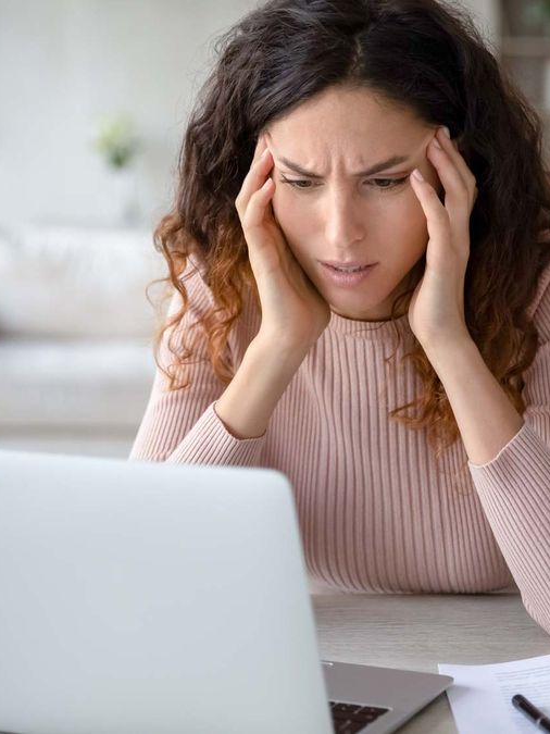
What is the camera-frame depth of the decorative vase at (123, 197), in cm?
708.6
